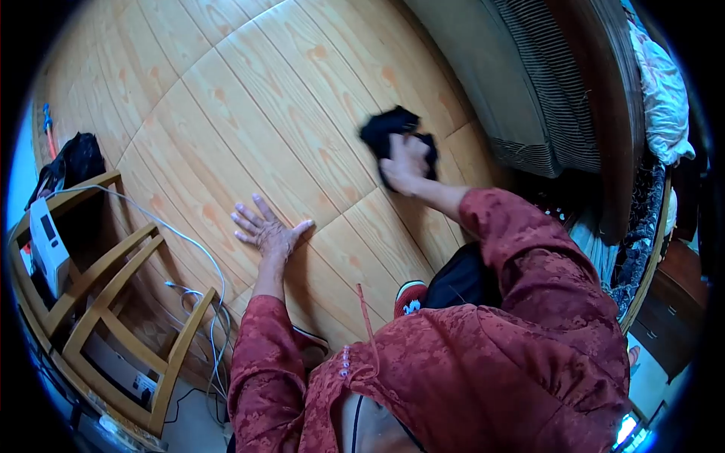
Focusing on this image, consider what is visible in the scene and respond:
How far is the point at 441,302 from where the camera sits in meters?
0.352

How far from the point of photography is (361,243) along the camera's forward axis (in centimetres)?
55.7

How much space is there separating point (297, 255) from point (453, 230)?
40.7cm

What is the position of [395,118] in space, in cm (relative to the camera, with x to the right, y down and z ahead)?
(6.8, -23.0, 45.9)

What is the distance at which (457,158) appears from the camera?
0.536 m

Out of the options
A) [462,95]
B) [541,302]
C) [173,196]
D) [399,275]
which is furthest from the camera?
[399,275]

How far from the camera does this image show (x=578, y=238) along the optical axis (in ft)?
1.055

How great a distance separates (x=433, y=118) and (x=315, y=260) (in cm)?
43.9

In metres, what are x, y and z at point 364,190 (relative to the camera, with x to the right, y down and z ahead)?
(0.004, -0.078, 0.510)

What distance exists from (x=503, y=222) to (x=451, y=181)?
30.1 centimetres

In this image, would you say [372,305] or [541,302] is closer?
[541,302]

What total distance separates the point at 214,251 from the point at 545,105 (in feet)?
2.459

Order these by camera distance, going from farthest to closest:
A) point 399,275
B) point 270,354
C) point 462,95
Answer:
1. point 399,275
2. point 462,95
3. point 270,354

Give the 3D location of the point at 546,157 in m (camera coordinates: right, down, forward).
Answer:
(0.367, -0.138, 0.343)

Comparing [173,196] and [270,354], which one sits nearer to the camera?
[270,354]

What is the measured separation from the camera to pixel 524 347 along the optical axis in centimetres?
11.0

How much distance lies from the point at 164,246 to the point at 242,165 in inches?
12.24

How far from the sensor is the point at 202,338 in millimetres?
529

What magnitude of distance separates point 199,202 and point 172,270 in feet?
0.714

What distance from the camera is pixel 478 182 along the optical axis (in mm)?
572

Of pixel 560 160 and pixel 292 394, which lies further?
pixel 560 160

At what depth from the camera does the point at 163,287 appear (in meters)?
0.449

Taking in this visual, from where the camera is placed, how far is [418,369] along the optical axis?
20.1cm
